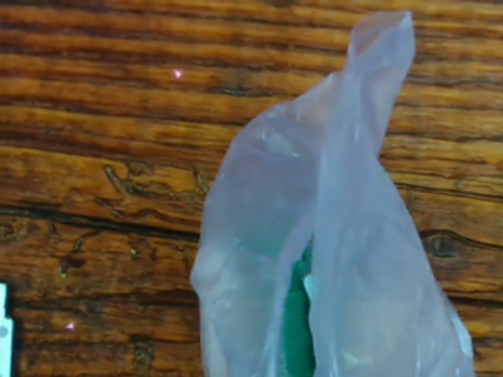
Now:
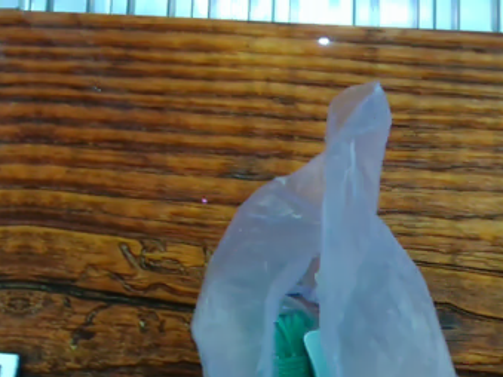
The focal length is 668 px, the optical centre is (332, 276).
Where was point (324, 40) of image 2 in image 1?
out of view
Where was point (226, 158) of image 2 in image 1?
[214, 70]
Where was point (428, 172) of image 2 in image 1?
[433, 88]
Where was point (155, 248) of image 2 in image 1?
[142, 171]
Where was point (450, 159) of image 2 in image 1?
[458, 73]
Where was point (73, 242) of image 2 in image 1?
[54, 164]
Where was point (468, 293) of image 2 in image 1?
[469, 220]
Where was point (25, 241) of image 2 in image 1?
[3, 163]
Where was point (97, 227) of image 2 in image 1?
[78, 148]
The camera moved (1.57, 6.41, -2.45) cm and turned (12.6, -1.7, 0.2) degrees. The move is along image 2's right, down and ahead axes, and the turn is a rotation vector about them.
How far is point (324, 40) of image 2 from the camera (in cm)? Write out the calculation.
In image 1: out of view, so can't triangulate
Depth: about 64.6 cm
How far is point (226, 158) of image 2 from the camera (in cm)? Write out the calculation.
In image 1: (214, 70)
Lens distortion: small
Corrected for the turn = (214, 70) rotated by (-12.6, 1.7, -0.2) degrees = (238, 224)
Shift in y = 224 - 158 = 66 px
Pixels from centre = 224 - 276 = -52 px
Depth = (focal length * move down - pixels from centre * move ahead) / shift = (668 * 6.41 - (-52) * (-2.45)) / 66 = (4281.88 - 127.4) / 66 = 4154.48 / 66 = 62.9 cm
